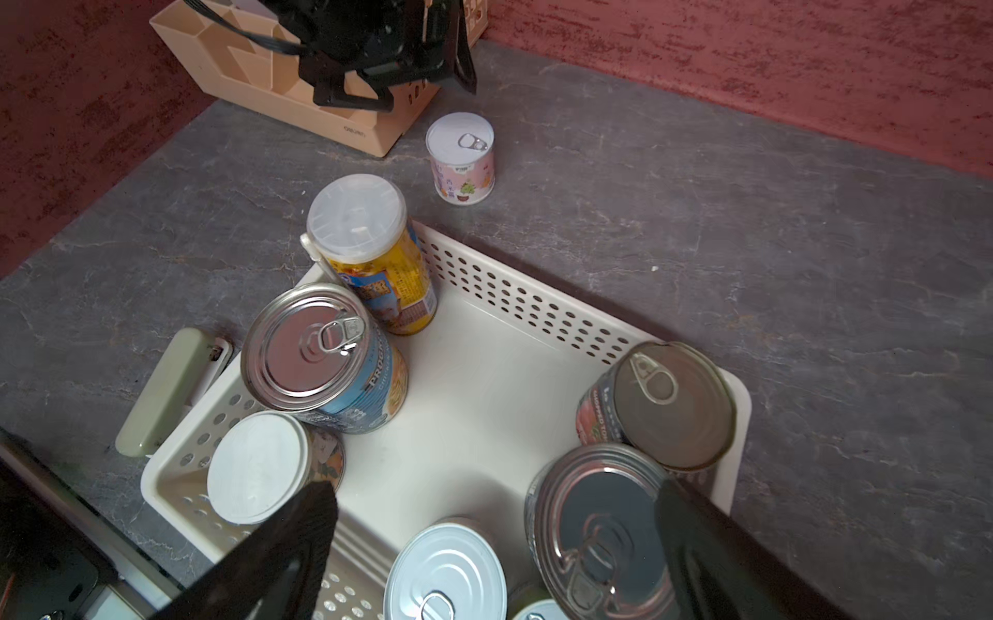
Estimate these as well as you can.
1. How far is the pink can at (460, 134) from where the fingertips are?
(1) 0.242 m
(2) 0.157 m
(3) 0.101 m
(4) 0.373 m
4
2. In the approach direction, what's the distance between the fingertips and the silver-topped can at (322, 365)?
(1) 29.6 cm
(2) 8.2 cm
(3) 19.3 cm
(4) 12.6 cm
4
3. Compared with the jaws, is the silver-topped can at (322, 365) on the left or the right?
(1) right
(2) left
2
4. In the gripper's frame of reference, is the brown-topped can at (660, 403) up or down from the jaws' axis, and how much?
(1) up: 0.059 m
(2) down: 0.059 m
2
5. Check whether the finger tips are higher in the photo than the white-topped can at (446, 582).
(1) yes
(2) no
1
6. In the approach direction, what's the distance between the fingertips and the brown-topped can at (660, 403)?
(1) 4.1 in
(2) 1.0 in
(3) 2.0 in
1
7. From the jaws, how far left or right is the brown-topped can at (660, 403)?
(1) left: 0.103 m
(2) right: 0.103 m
2
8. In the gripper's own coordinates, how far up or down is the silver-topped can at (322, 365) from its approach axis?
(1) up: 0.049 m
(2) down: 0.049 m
2
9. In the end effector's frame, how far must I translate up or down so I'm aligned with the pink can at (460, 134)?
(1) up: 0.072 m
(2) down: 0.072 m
1
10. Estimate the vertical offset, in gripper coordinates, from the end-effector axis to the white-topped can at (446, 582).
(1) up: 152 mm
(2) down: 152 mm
2
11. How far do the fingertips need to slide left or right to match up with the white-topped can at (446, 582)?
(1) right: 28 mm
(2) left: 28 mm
2
